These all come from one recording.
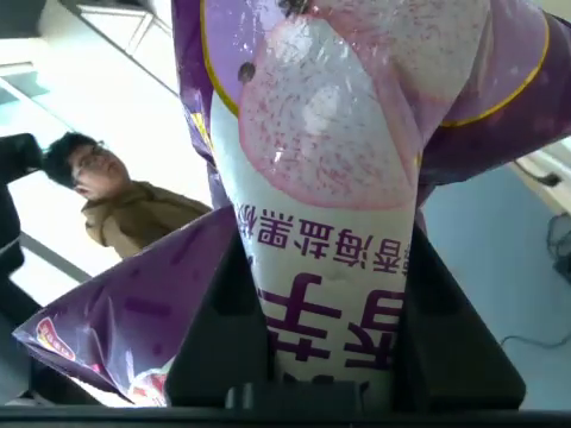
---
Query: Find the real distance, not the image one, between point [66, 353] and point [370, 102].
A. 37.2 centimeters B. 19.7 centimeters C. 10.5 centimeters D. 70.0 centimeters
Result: C.
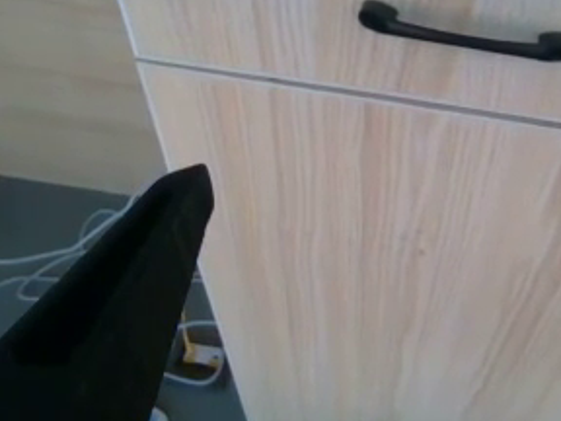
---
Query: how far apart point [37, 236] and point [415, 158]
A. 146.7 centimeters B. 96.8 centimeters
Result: B.
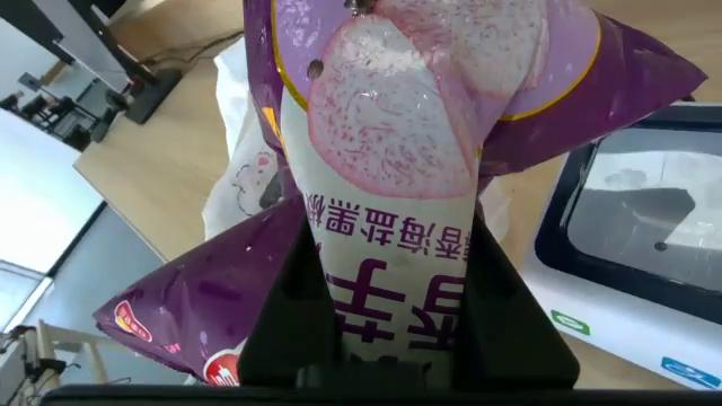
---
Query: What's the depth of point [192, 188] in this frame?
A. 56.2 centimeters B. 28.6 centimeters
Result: A.
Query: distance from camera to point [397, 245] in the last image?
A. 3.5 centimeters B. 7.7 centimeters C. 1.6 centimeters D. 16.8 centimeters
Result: B.
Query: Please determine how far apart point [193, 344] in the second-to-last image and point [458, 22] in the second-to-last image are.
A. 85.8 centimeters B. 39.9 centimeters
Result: A.
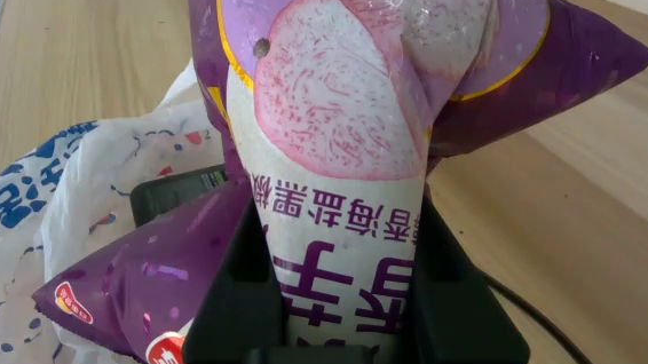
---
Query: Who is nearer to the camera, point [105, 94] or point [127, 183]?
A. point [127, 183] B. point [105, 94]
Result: A.
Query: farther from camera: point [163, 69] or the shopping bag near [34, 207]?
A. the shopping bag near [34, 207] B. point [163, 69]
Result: B.
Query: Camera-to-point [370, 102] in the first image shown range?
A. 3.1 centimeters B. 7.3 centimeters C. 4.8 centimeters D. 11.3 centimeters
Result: B.
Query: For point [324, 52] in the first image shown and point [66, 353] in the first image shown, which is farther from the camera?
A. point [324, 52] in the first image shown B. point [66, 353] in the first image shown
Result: B.
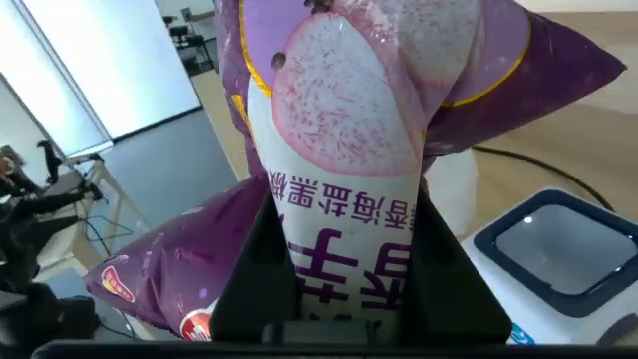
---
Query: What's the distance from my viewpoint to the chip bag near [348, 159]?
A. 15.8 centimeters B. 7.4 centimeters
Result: B.
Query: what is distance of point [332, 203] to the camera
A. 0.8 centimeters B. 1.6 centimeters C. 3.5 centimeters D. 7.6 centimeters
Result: D.
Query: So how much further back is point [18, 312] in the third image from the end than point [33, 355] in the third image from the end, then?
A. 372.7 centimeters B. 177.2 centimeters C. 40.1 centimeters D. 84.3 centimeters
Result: B.
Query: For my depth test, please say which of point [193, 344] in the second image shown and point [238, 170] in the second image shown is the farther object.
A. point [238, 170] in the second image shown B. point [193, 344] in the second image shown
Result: B.
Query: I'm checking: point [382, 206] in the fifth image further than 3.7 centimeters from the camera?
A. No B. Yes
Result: B.
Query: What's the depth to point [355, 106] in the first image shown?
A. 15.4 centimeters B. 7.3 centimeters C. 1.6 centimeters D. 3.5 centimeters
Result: B.
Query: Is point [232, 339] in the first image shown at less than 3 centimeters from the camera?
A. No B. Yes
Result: A.
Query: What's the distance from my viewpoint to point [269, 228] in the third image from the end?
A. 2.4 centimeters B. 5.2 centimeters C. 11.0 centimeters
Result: C.
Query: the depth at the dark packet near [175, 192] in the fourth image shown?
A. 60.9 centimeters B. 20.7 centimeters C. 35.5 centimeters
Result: B.
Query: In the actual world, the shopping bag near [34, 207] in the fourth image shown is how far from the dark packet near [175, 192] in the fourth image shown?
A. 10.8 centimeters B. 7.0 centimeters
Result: B.
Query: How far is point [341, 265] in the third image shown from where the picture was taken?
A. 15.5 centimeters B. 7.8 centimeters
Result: B.
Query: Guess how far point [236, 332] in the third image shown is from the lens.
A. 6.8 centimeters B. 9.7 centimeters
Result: B.
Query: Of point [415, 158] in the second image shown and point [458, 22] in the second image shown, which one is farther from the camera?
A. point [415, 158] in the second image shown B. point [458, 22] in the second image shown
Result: A.
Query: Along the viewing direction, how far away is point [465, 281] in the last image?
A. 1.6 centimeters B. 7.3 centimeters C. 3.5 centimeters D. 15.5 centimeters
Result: B.
